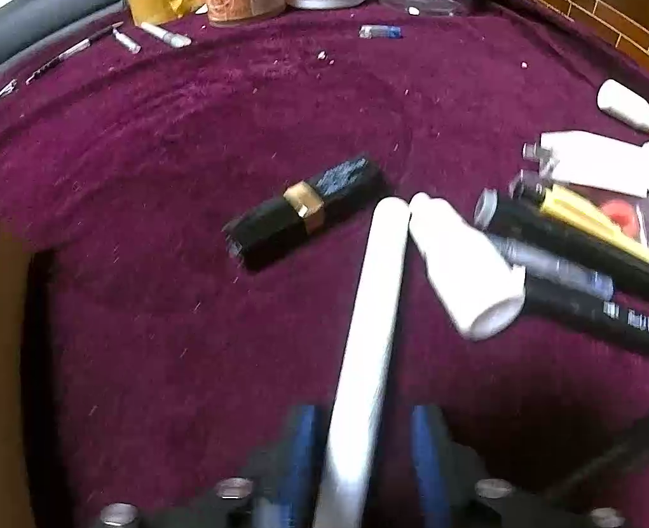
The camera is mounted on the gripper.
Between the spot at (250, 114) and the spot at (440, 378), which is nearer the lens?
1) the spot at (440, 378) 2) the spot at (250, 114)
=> 1
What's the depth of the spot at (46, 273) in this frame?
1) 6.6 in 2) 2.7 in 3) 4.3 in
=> 1
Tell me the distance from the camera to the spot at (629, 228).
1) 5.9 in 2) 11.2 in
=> 1
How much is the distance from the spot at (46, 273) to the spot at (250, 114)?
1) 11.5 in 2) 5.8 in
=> 2
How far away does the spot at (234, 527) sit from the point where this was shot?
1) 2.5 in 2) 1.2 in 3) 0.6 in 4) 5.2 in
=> 1
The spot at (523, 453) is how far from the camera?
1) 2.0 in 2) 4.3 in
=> 2
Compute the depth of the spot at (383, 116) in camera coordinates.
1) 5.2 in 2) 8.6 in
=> 2
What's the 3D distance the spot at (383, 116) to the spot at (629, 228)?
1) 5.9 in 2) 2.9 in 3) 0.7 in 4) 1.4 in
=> 1
